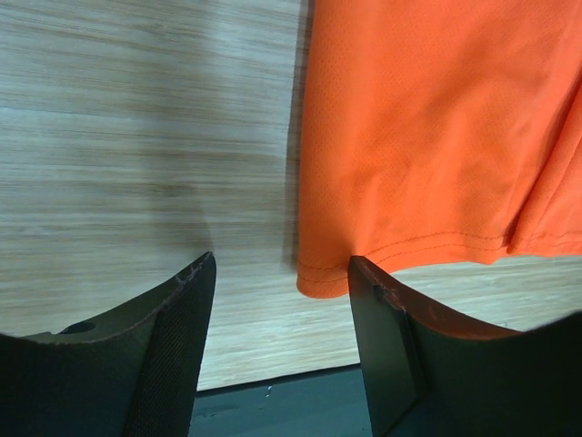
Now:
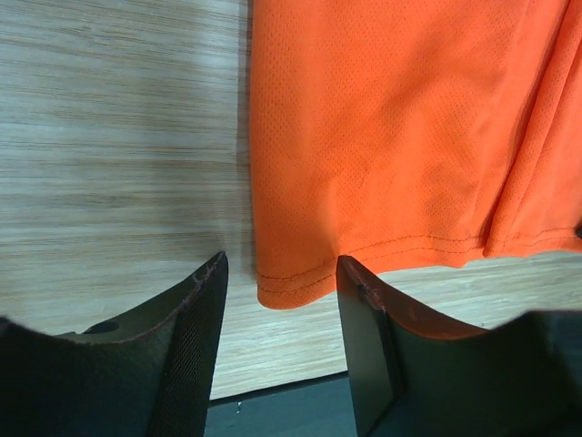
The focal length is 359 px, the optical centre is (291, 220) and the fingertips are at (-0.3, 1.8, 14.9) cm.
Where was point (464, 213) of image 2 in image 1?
[498, 211]
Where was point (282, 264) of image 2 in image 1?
[323, 255]
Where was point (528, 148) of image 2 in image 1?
[562, 149]
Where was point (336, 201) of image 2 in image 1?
[376, 196]
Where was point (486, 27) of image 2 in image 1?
[534, 30]
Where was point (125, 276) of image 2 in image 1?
[175, 262]
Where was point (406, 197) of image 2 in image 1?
[442, 194]
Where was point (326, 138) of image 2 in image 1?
[372, 136]
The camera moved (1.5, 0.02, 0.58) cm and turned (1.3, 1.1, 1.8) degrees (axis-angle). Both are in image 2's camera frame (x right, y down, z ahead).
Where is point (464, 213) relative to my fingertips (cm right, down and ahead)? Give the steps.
Same point in image 1: (498, 211)
Lens distortion: small
Without the rotation = (498, 211) rotated by (-1.3, -1.1, -1.8) degrees = (489, 213)
Shift in x = 489 - 464 = 25 px
Pixels from centre = 489 - 291 = 198 px
Depth = (focal length · move right - pixels from centre · move ahead) / shift = (359 · 1.5 - 198 · 0.58) / 25 = (538.5 - 114.84) / 25 = 423.66 / 25 = 16.9 cm
Right of the camera = (x - centre x) · depth / focal length = (464 - 291) · 16.9 / 359 = 8.1 cm
Down from the camera = (y - centre y) · depth / focal length = (213 - 220) · 16.9 / 359 = -0.3 cm
From the fingertips = (right, down, depth) - fingertips = (8.1, -0.3, 16.9) - (-0.3, 1.8, 14.9) = (8.4, -2.1, 2.0) cm
If I closed now, would that point be between the fingertips? no
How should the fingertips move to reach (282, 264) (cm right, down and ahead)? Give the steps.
Same point in image 1: (323, 255)
Lens distortion: small
Without the rotation = (323, 255) rotated by (-1.3, -1.1, -1.8) degrees = (317, 262)
Shift in x = 317 - 282 = 35 px
Pixels from centre = 317 - 291 = 26 px
Depth = (focal length · move right - pixels from centre · move ahead) / shift = (359 · 1.5 - 26 · 0.58) / 35 = (538.5 - 15.08) / 35 = 523.42 / 35 = 15.0 cm
Right of the camera = (x - centre x) · depth / focal length = (282 - 291) · 15.0 / 359 = -0.4 cm
Down from the camera = (y - centre y) · depth / focal length = (264 - 220) · 15.0 / 359 = 1.8 cm
From the fingertips = (right, down, depth) - fingertips = (-0.4, 1.8, 15.0) - (-0.3, 1.8, 14.9) = (-0.1, 0.0, 0.1) cm
If I closed now, would that point be between the fingertips? yes
